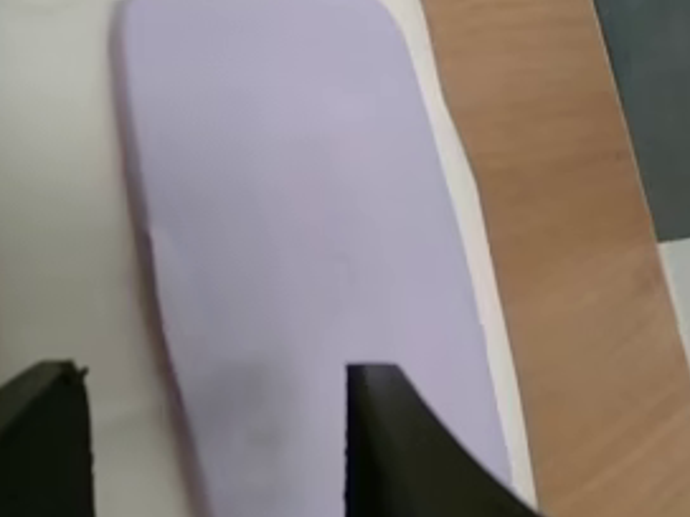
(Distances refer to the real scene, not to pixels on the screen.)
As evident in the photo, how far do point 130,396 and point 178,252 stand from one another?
0.87 inches

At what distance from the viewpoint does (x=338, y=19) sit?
0.182m

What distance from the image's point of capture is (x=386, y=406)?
4.02 inches

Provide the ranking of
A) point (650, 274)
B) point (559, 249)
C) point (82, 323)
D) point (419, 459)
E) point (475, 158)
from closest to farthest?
point (419, 459) < point (82, 323) < point (475, 158) < point (559, 249) < point (650, 274)

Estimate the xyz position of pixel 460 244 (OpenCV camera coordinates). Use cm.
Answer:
(2.2, -0.3, 19.1)

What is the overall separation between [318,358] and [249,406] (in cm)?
1.5

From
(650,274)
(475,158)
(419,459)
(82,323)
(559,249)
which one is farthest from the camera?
(650,274)

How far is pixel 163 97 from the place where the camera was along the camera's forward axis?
0.152 metres

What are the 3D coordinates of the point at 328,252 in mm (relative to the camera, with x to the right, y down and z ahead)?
(-3, -1, 168)

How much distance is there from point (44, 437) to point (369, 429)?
3.5cm

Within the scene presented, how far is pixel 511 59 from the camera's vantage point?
336 mm

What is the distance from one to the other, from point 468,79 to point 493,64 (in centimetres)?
1.5

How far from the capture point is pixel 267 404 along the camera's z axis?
6.13 inches

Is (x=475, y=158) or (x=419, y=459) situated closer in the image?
(x=419, y=459)

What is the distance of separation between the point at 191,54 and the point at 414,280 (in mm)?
58

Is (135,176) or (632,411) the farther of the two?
(632,411)

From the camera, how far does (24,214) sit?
144 millimetres

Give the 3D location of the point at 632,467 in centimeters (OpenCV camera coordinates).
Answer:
(9.8, 7.0, 34.8)

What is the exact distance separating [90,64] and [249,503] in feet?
0.232

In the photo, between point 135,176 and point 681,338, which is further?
point 681,338

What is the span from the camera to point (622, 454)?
0.345m

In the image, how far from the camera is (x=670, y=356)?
374mm

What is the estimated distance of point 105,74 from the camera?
150mm
